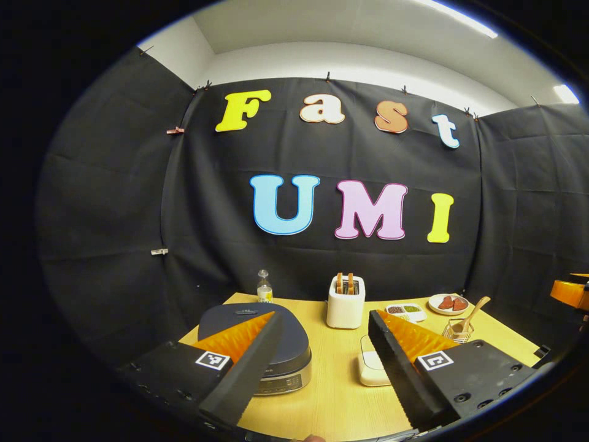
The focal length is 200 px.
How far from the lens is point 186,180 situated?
949 millimetres

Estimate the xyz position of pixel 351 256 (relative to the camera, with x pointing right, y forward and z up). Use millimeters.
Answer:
(262, 872, -191)

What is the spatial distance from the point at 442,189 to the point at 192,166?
4.414ft

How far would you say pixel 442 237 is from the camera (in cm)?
80.1

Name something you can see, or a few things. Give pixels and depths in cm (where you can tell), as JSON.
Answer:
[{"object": "dark-lidded rice cooker", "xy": [277, 344]}, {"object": "spoon", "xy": [465, 323], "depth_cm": 32.0}, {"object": "wooden table", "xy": [333, 398]}]

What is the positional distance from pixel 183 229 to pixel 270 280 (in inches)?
21.51

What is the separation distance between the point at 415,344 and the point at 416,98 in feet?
4.394

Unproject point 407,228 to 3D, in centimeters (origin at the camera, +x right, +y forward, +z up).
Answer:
(54.3, 83.9, -4.1)

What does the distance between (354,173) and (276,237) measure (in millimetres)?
509

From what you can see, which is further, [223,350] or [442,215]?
[442,215]

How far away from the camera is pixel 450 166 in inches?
31.03

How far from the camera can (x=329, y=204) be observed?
0.899 meters

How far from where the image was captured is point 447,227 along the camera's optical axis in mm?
796

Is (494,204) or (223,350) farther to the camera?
(494,204)

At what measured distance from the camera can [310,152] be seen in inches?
36.08

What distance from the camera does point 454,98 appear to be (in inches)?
28.06

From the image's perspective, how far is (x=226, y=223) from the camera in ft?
3.030
